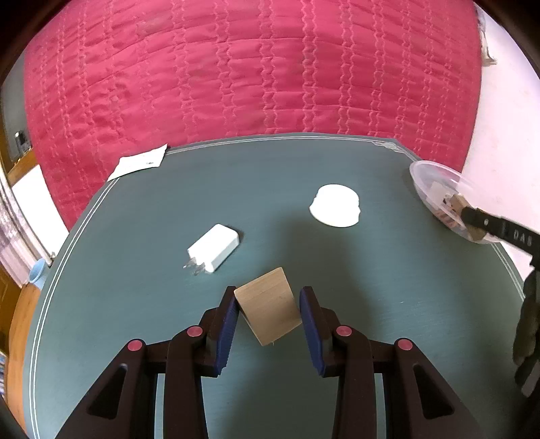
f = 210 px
If this photo were turned upside down, would the white card located at (151, 159) show up to the right or left of the plain wooden block located at (267, 302)?
1: left
2: right
2
Coming at the plain wooden block located at (267, 302) from the side opposite the white card located at (151, 159): is that the right or left in the camera image?
1: left
2: right
2
